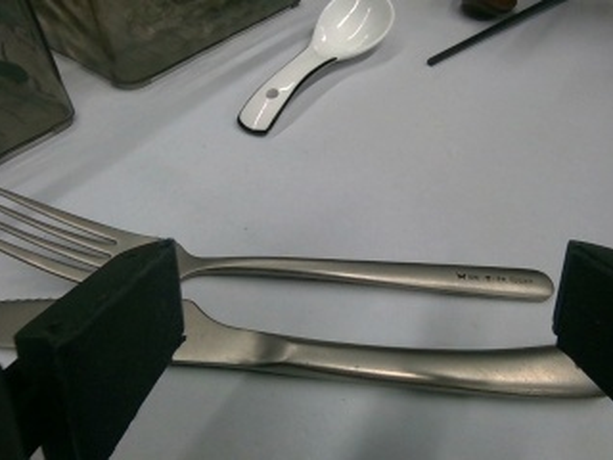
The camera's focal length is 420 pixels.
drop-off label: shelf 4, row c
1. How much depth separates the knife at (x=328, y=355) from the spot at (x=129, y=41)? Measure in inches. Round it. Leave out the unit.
3
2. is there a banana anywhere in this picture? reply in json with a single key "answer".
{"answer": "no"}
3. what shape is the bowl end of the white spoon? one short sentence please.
it's a rounded, oval scoop.
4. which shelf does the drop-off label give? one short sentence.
the label gives shelf 4.
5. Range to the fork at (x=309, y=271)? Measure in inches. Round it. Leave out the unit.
6
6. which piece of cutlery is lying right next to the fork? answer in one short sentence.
the knife is lying next to the fork.
